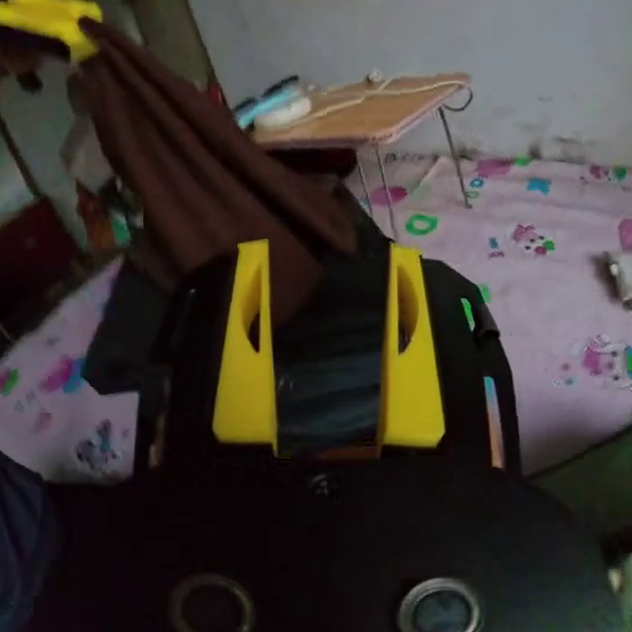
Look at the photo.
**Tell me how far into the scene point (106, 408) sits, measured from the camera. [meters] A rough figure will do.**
The distance between the lens and point (106, 408) is 0.66 meters.

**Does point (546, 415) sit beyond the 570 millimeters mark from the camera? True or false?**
false

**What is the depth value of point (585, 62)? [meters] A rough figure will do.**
The range from the camera to point (585, 62) is 0.46 meters.

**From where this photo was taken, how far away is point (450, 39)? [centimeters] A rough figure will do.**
The camera sees point (450, 39) at a depth of 63 centimeters.

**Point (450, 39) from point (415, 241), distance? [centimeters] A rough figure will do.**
The 3D distance between point (450, 39) and point (415, 241) comes to 61 centimeters.

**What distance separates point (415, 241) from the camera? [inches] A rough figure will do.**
The depth of point (415, 241) is 29 inches.

